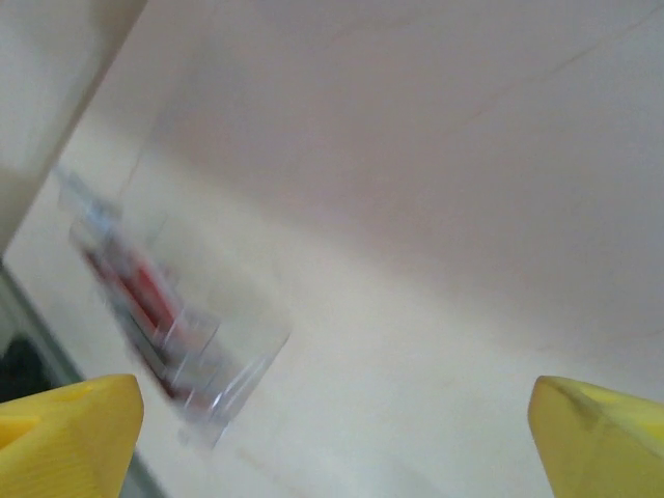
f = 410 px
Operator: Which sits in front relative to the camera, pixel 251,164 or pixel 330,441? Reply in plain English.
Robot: The nearer to the camera, of pixel 251,164 and pixel 330,441, is pixel 330,441.
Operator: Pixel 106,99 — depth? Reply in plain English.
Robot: From the lens, pixel 106,99 is about 56.3 cm away.
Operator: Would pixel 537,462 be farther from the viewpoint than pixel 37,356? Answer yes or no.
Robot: No.
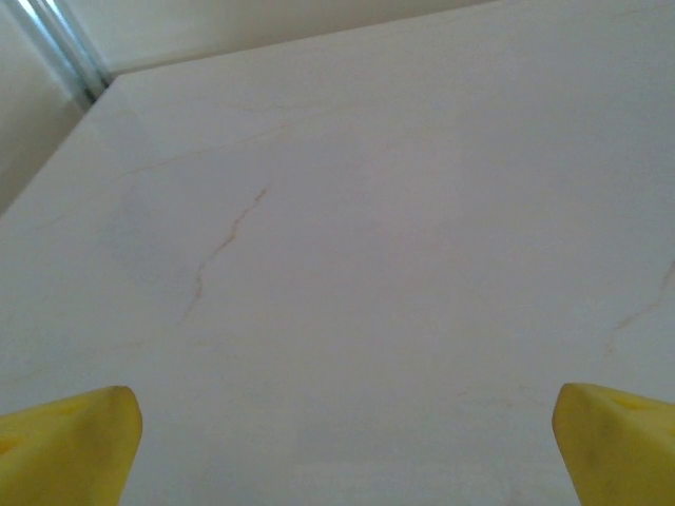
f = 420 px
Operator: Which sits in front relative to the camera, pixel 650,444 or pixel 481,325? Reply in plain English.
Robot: The nearer to the camera, of pixel 650,444 and pixel 481,325, is pixel 650,444.
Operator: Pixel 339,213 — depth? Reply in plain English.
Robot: From the lens, pixel 339,213 is about 22.4 cm away.
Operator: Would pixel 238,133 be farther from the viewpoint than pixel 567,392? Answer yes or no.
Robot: Yes.
